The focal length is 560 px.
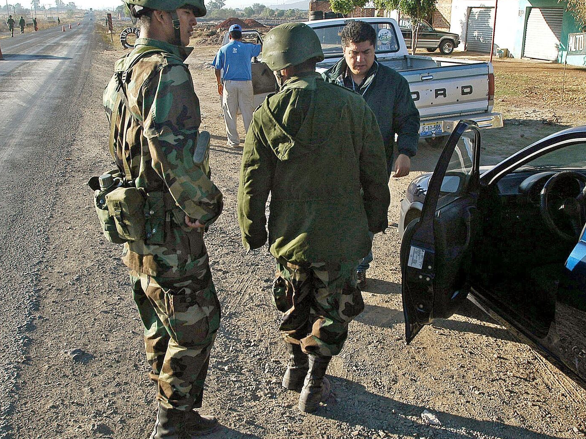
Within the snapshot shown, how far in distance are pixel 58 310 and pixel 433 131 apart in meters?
5.47

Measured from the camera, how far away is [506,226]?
3655 millimetres

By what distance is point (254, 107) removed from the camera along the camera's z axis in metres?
8.82

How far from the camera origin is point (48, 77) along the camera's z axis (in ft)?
57.9

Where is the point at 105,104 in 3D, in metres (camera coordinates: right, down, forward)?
(-0.86, -0.52, 2.55)

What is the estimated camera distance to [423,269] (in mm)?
2877

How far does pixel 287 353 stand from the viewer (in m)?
3.43

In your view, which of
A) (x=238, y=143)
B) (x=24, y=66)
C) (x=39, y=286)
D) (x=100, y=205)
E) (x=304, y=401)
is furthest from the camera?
(x=24, y=66)

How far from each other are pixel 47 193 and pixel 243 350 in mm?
3990

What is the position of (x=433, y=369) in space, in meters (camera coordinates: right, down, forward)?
(0.83, 0.89, 3.29)

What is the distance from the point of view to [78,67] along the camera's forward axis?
20.9 metres

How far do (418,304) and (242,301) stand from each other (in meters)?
1.51

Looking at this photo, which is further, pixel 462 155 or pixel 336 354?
pixel 462 155

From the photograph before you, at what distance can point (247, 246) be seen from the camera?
2.87m

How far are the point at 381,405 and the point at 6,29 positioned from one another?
8153 cm

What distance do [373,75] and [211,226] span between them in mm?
2532

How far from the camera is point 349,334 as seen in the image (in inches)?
144

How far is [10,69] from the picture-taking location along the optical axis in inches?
790

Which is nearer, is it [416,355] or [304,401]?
[304,401]

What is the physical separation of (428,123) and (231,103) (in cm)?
302

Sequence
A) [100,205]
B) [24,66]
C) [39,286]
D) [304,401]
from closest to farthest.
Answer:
1. [100,205]
2. [304,401]
3. [39,286]
4. [24,66]

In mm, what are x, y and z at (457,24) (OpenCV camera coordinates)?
(9058, -10752, 30466)

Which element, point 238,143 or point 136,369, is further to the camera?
point 238,143
